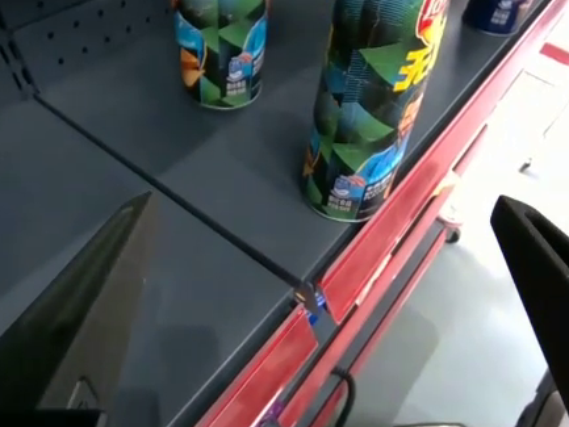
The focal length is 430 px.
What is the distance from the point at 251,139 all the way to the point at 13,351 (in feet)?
0.965

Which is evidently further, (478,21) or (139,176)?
(478,21)

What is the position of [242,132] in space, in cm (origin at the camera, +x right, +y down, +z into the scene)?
(-3.4, -6.6, 36.2)

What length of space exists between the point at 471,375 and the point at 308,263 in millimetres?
1072

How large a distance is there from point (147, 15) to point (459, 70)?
312 millimetres

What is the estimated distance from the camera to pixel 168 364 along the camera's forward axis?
9.49 inches

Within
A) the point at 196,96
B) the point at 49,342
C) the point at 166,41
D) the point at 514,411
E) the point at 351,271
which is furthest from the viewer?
the point at 514,411

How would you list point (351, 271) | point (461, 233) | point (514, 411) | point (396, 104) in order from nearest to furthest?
point (396, 104) < point (351, 271) < point (514, 411) < point (461, 233)

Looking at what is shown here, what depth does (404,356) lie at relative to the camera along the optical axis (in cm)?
116.4

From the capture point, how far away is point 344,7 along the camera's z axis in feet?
0.709

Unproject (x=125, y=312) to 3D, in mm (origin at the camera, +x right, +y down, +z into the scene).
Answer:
(-37, 23, 101)

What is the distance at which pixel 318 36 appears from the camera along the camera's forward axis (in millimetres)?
459

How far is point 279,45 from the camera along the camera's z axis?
44.4 centimetres

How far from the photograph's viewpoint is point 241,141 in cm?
35.6

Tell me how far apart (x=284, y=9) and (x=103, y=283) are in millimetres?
468

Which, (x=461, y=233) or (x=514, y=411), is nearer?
(x=514, y=411)

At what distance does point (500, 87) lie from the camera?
47.3 centimetres

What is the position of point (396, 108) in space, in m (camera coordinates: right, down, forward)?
(0.063, -0.058, 0.244)

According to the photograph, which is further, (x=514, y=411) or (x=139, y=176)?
(x=514, y=411)

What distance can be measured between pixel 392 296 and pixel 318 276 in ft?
3.243

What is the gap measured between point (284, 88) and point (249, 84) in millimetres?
47

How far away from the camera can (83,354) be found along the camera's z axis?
80 millimetres

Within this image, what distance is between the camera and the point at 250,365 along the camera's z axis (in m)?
0.241
